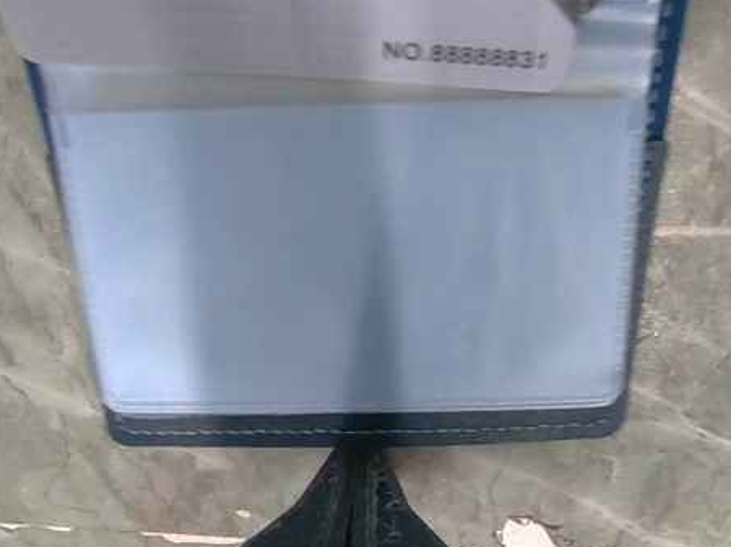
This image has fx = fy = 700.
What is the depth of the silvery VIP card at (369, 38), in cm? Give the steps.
Physical span ~ 8.2 cm
Edges: (12, 38), (575, 38)
Apparent span = 575 - 12 = 563 px
Distance = focal length * physical span / apparent span = 700 * 8.2 / 563 = 10.2 cm
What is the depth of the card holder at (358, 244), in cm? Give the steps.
Physical span ~ 9.8 cm
Edges: (80, 280), (654, 208)
Apparent span = sqrt((654 - 80)**2 + (280 - 208)**2) = 578 px
Distance = focal length * physical span / apparent span = 700 * 9.8 / 578 = 11.9 cm
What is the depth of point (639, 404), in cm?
14.3
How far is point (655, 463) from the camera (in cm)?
15.0
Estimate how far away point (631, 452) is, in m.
0.149
